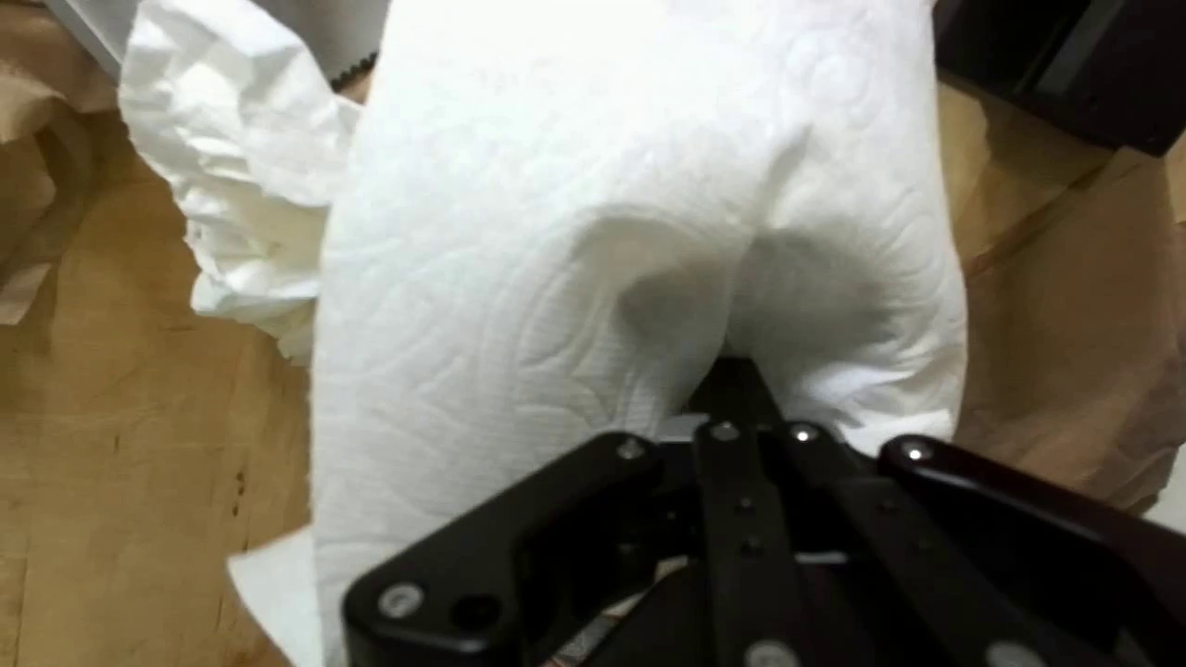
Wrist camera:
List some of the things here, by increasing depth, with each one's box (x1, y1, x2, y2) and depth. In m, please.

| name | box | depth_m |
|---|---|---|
| crumpled white paper | [119, 0, 360, 361] | 0.126 |
| brown paper | [0, 3, 115, 324] | 0.151 |
| brown paper | [956, 150, 1186, 506] | 0.310 |

